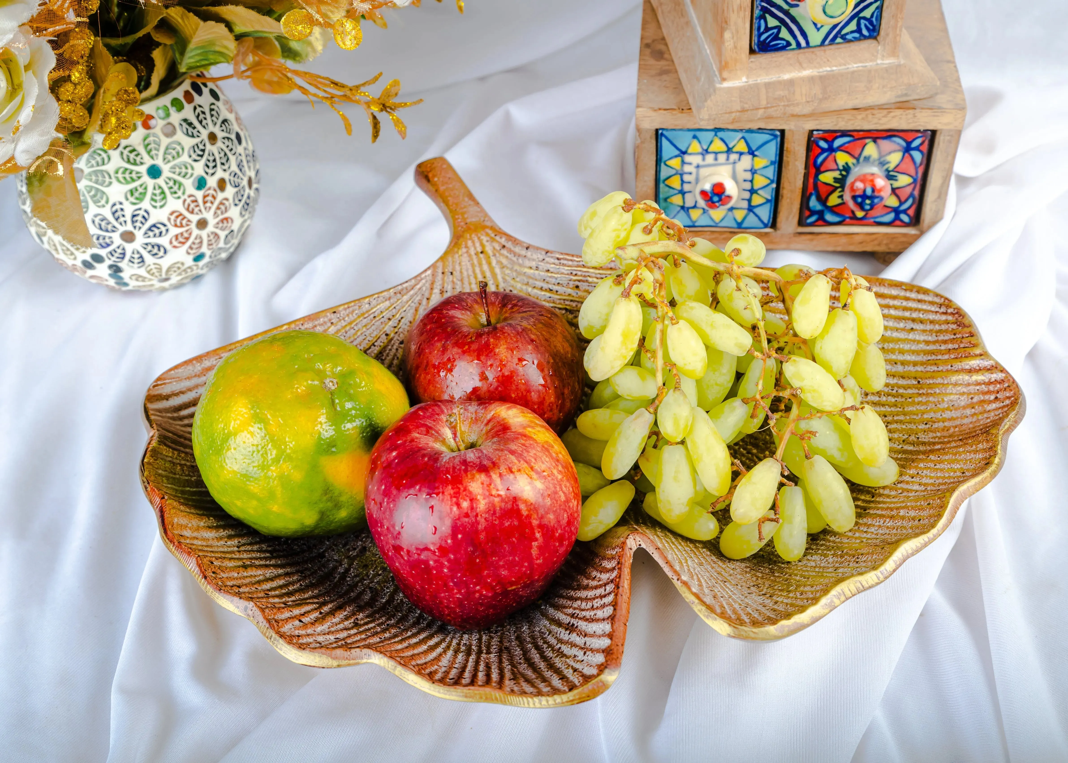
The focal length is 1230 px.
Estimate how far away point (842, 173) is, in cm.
59.2
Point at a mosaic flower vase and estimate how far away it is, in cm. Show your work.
Position in the image: (161, 196)
Edges: (72, 270), (242, 125)
Span in pixels = √((242 - 72)² + (270 - 125)²) = 223 px
Real span ≈ 10.3 cm
Distance from the camera = focal length · real span / span in pixels = 1230 · 10.3 / 223 = 56.8 cm
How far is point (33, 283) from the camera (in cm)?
64.0
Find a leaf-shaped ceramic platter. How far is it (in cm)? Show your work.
Position in the image: (590, 588)
Edges: (167, 543), (1000, 453)
Span in pixels = √((1000 - 167)² + (543 - 453)²) = 838 px
Real span ≈ 30.0 cm
Distance from the camera = focal length · real span / span in pixels = 1230 · 30.0 / 838 = 44.0 cm
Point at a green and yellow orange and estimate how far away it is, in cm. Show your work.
Position in the image: (295, 432)
Edges: (241, 519), (348, 344)
Span in pixels = √((348 - 241)² + (519 - 344)²) = 205 px
Real span ≈ 7.3 cm
Distance from the camera = focal length · real span / span in pixels = 1230 · 7.3 / 205 = 43.8 cm
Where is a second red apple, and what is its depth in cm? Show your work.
Position in the image: (497, 354)
Edges: (409, 337), (582, 375)
Span in pixels = √((582 - 409)² + (375 - 337)²) = 177 px
Real span ≈ 6.8 cm
Distance from the camera = focal length · real span / span in pixels = 1230 · 6.8 / 177 = 47.3 cm
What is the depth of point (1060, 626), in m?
0.46
